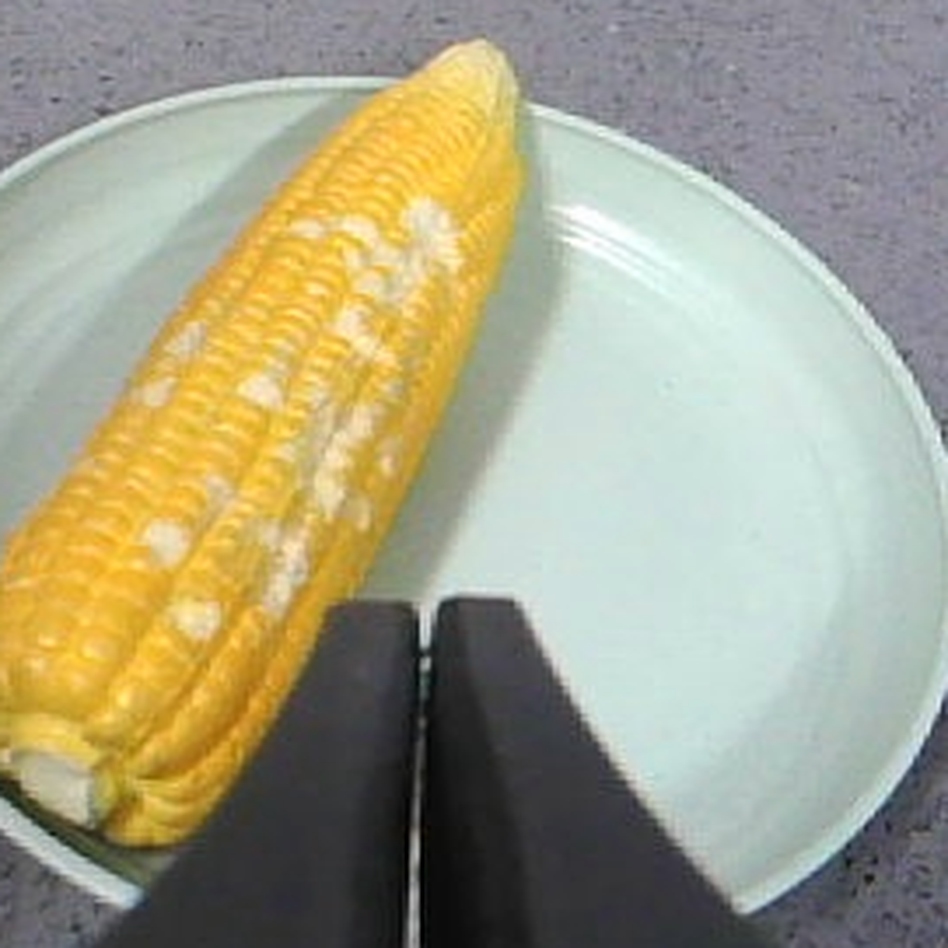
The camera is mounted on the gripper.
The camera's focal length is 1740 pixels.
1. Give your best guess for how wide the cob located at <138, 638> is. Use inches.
1.9
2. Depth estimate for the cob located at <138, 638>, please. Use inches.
9.7
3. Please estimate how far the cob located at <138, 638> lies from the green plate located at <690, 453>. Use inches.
4.7
